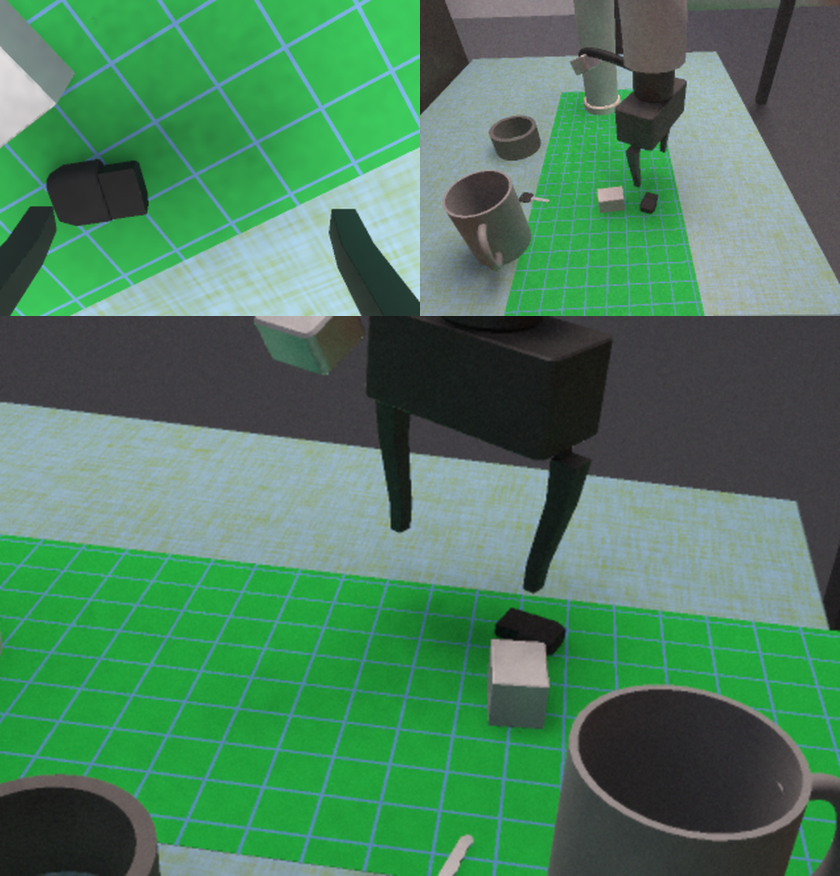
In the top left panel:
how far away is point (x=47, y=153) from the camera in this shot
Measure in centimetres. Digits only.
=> 22.5
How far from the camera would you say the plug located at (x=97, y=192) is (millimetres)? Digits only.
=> 218
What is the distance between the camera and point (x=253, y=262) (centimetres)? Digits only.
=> 25.3
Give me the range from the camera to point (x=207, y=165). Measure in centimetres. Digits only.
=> 22.6
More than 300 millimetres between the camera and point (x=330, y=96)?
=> No
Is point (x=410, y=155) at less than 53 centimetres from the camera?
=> Yes
